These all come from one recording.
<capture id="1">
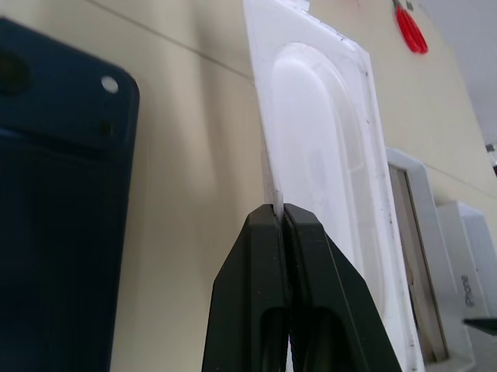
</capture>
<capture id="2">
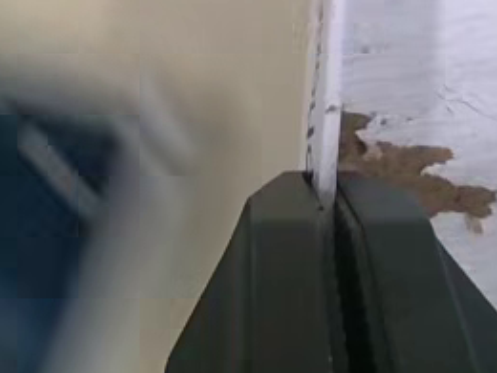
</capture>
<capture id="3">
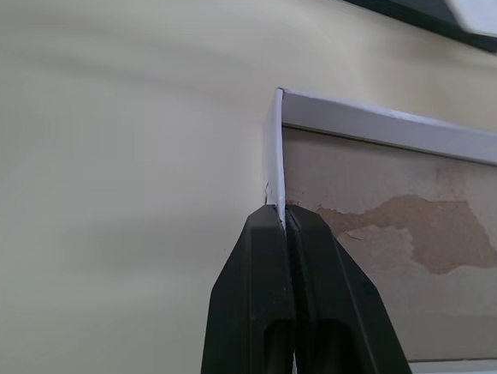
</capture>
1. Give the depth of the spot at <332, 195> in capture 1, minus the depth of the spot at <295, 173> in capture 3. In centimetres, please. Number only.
2.6
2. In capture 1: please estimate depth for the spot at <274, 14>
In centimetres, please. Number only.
14.6
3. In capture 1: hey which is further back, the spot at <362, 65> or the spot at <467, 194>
spot at <467, 194>
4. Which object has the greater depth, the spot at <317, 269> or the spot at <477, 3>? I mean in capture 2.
spot at <477, 3>
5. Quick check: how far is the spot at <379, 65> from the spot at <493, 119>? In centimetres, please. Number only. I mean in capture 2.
2.1
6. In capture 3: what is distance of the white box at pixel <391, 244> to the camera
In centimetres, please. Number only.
12.2
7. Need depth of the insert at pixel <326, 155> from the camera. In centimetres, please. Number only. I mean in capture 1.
14.9
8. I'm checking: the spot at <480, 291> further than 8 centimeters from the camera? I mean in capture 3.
Yes.
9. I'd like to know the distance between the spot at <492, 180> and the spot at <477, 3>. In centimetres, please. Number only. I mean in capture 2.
2.9
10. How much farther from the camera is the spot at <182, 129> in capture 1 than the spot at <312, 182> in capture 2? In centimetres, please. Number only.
7.1
